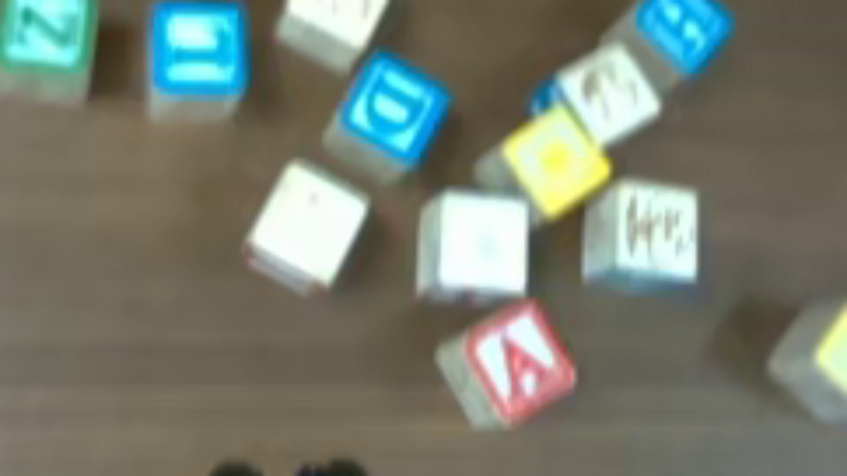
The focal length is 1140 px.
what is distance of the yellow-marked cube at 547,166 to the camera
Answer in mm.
I'd estimate 386 millimeters.
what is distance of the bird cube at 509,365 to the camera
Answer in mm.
I'd estimate 365 millimeters.
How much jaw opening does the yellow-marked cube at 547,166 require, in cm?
Approximately 3.3 centimeters.
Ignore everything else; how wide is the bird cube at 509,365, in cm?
It's about 4.0 centimeters across.
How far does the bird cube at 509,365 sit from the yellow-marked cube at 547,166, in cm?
roughly 6.9 centimeters
